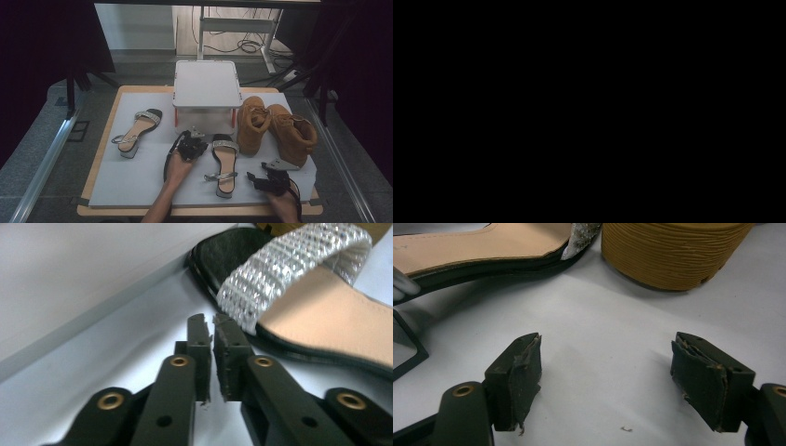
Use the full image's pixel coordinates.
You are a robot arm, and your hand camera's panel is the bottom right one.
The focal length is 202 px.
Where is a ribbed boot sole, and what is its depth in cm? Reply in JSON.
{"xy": [671, 253], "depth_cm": 10.9}
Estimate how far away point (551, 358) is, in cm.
11.1
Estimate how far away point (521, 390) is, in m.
0.069
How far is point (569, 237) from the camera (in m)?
0.145
